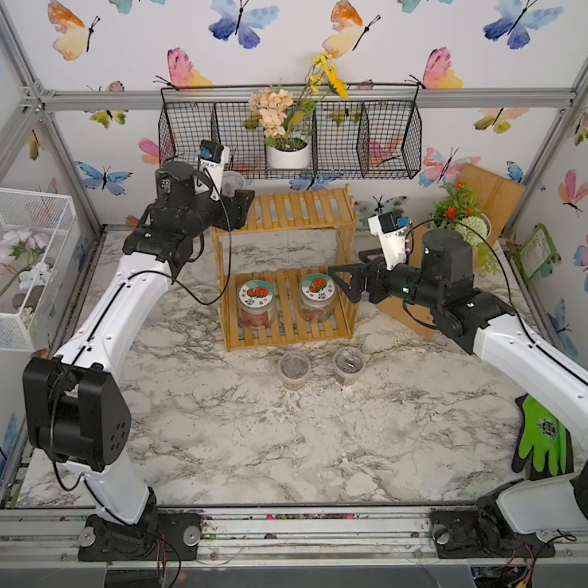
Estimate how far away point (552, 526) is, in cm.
55.7
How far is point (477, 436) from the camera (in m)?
0.867
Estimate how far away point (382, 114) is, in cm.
96.3
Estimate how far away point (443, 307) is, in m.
0.629
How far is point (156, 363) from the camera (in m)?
0.972
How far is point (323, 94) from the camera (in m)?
0.900
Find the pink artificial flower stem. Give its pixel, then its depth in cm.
(19, 249), 75.9 cm
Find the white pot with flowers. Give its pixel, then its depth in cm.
(283, 120), 84.4 cm
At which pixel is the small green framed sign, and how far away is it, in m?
(533, 256), 1.151 m
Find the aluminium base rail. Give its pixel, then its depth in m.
(373, 537), 0.762 m
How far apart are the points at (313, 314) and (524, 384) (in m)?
0.514
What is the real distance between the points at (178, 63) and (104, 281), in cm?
56.5
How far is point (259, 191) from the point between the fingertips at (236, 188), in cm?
4.4
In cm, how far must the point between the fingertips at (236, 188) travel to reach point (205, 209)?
13.8
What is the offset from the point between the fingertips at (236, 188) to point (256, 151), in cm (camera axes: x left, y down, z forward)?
-3.1, -10.0, 10.7
